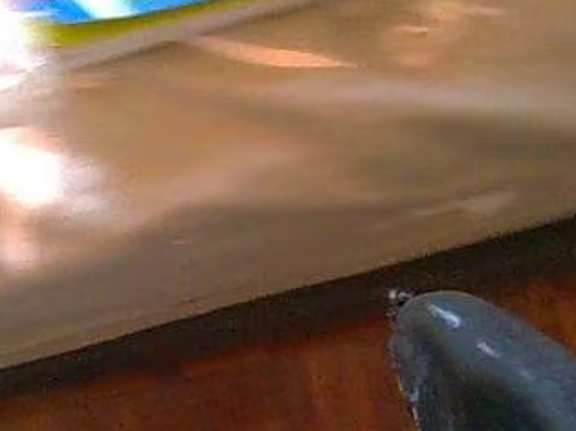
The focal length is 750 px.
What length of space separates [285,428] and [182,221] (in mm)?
477

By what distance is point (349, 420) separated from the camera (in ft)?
2.313

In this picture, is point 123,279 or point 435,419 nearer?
point 435,419

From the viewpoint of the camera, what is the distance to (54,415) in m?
0.682

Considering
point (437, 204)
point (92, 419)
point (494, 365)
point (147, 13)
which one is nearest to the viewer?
point (494, 365)

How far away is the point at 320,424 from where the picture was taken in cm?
70.2

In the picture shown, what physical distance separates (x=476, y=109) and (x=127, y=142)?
0.404 ft

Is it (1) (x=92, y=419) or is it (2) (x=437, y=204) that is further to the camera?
(1) (x=92, y=419)

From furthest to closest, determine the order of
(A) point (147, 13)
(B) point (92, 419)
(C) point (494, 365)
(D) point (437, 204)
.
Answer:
(B) point (92, 419) → (D) point (437, 204) → (A) point (147, 13) → (C) point (494, 365)

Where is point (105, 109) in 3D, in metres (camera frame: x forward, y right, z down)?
(0.248, -0.063, -0.036)

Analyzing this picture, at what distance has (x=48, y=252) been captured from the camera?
0.266m

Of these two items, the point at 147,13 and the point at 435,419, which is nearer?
the point at 435,419

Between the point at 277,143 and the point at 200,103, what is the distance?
3.1cm

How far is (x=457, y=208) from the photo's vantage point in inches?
11.78

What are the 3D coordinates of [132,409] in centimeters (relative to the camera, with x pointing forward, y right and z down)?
(68.9, -15.2, 19.0)

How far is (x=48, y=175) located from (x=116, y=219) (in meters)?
0.029

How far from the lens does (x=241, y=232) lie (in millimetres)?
279

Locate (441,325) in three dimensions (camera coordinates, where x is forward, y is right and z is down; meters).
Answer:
(0.091, 0.018, 0.014)

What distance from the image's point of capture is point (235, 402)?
0.699 metres

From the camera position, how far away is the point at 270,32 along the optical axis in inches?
9.77

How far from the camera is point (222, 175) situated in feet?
0.861

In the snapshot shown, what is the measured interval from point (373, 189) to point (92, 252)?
108mm

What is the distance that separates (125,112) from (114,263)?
0.197 ft
